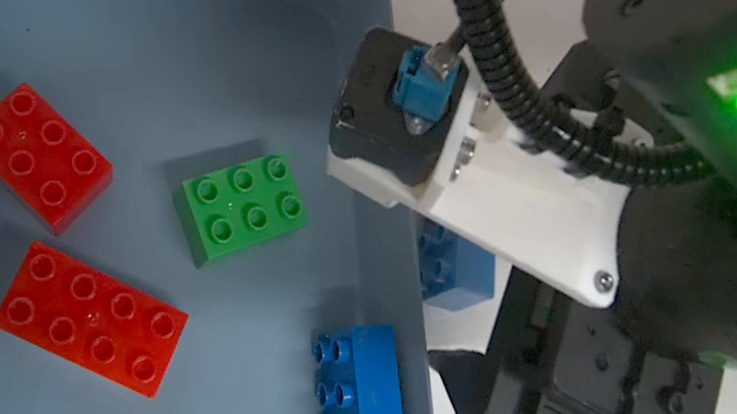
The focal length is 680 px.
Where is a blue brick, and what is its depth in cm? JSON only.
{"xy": [358, 395], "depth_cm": 26.3}
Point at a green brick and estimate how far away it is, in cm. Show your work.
Location: (245, 210)
Edge pixels: (185, 227), (299, 188)
Span in pixels = sqrt((299 - 185)^2 + (227 - 188)^2) = 120 px
Physical span ≈ 5.0 cm
Depth = focal length * physical span / span in pixels = 680 * 5.0 / 120 = 28.3 cm
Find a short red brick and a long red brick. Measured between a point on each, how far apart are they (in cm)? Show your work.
Short red brick: pixel (37, 156), depth ≈ 26.1 cm
Long red brick: pixel (89, 317), depth ≈ 24.9 cm
Gap in the image plane ≈ 6.0 cm
Depth gap = 26.1 - 24.9 = 1.2 cm
Straight-line distance = sqrt(gap in the image plane^2 + depth gap^2) = sqrt(6.0^2 + 1.2^2) = 6.1 cm
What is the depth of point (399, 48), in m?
0.187
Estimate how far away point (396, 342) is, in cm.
28.1
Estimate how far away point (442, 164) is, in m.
0.179
